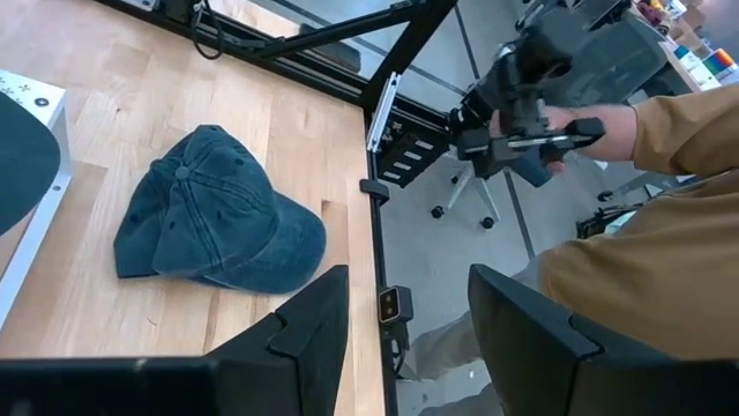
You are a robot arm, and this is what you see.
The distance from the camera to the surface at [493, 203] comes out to 226.3 centimetres.
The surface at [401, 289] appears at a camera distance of 52.9 centimetres.
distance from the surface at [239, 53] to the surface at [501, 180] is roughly 228.2 centimetres
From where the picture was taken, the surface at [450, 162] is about 239.0 centimetres away.
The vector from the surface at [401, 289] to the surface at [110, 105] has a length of 46.2 centimetres.
